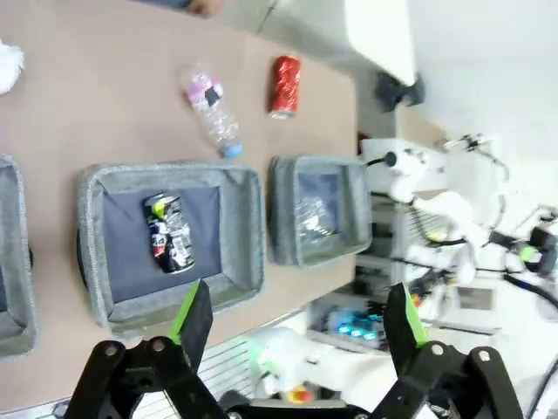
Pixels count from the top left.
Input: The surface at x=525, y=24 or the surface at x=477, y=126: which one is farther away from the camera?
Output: the surface at x=477, y=126
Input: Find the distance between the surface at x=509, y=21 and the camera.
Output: approximately 5.7 ft
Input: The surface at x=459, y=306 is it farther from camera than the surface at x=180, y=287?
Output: yep
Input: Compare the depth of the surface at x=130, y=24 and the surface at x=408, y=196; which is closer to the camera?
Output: the surface at x=130, y=24
